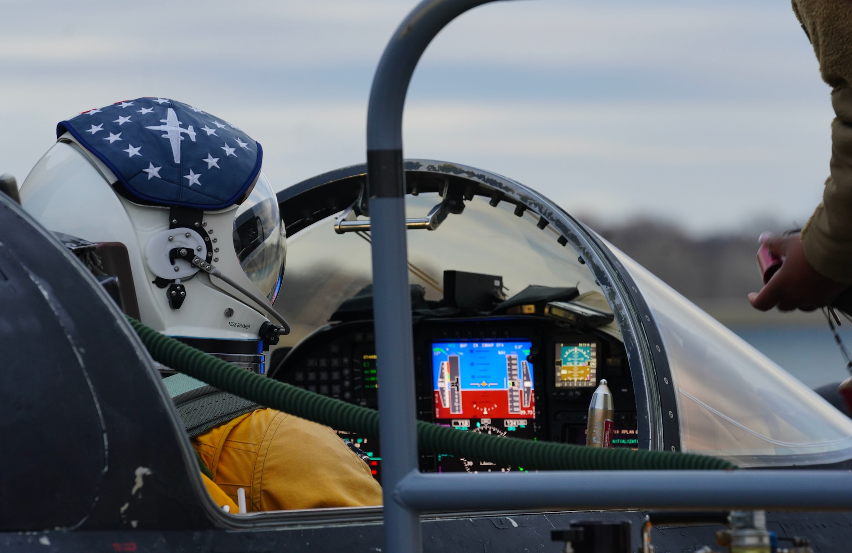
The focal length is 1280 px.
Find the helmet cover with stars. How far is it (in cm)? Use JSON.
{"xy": [168, 152], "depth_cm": 160.2}
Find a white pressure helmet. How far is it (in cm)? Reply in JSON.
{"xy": [171, 220], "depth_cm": 160.1}
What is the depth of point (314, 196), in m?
2.349
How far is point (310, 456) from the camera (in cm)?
143.6
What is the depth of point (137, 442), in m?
1.081
